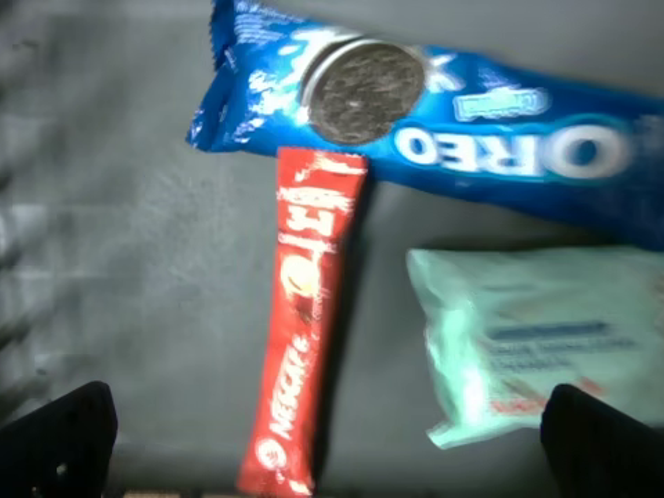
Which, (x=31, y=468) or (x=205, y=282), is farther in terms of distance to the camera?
(x=205, y=282)

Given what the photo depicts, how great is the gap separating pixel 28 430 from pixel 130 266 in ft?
0.461

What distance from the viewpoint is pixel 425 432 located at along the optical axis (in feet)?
0.691

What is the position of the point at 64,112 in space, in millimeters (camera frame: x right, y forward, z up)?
(-116, 192, 59)

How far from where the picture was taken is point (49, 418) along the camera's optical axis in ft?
0.254

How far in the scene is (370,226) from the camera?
0.198 m

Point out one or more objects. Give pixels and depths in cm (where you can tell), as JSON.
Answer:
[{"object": "grey mesh basket", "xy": [87, 277]}, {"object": "blue Oreo pack", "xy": [504, 139], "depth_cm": 17.0}, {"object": "pale green soft pack", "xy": [572, 339], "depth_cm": 17.9}]

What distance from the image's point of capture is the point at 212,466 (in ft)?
0.696

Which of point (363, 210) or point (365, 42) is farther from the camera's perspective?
point (363, 210)

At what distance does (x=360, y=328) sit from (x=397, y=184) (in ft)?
0.219

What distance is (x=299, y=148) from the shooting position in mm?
171

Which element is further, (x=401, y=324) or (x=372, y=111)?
(x=401, y=324)

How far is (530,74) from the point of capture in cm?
17.2

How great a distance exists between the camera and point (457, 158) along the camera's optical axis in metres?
0.171

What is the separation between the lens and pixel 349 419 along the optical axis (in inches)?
8.33

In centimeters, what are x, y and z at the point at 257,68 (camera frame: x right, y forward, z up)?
(-2.8, 16.7, 6.7)

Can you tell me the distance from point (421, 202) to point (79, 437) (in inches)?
5.97
